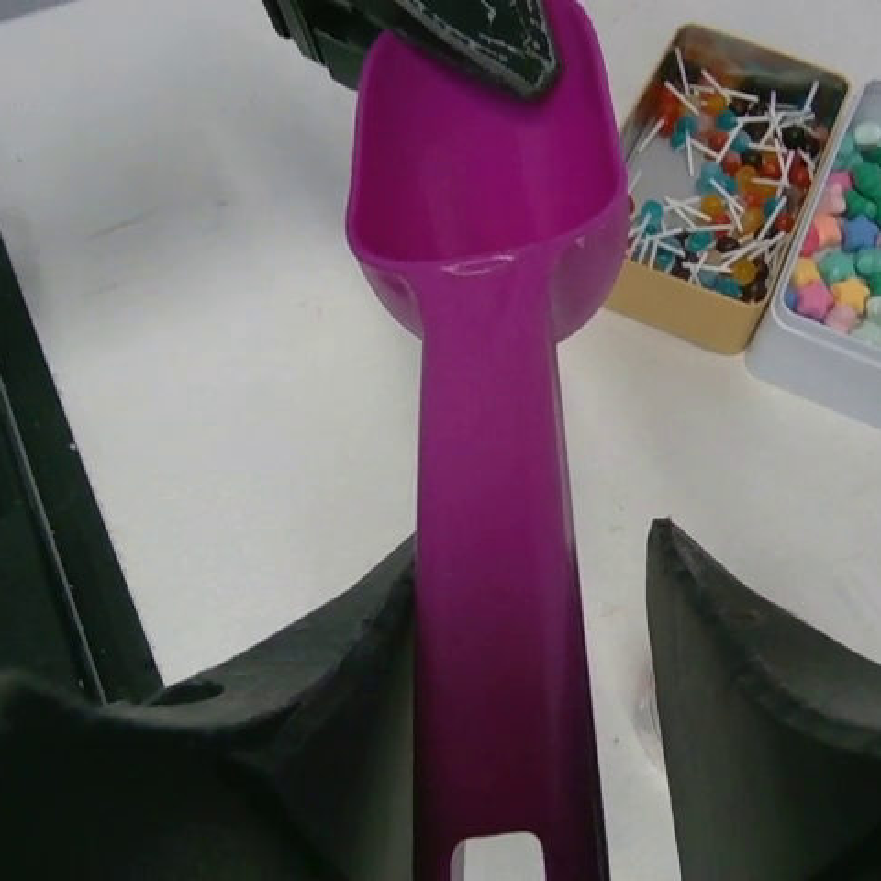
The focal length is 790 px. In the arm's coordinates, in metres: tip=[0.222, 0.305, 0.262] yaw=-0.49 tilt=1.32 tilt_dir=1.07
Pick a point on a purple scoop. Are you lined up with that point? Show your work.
Purple scoop: pixel (487, 188)
Going straight down, the gripper lands at: (549, 542)
Error right in the picture ≈ -0.016 m
Error up in the picture ≈ 0.094 m
Picture right, in the arm's axes = (cos(yaw), sin(yaw)) = (cos(-0.49), sin(-0.49)) = (0.882, -0.471)
Picture up, in the arm's axes = (-sin(yaw), cos(yaw)) = (0.471, 0.882)
Move = error right × picture right + error up × picture up = -0.016 × (0.882, -0.471) + 0.094 × (0.471, 0.882) = (0.030, 0.090) m
Target = tip + move = (0.222, 0.305) + (0.030, 0.090) = (0.252, 0.395) m
Distance to move = √(0.030² + 0.090²) = 0.095 m
Lined up (within 0.02 m)? 0.095 ≥ 0.02, so no
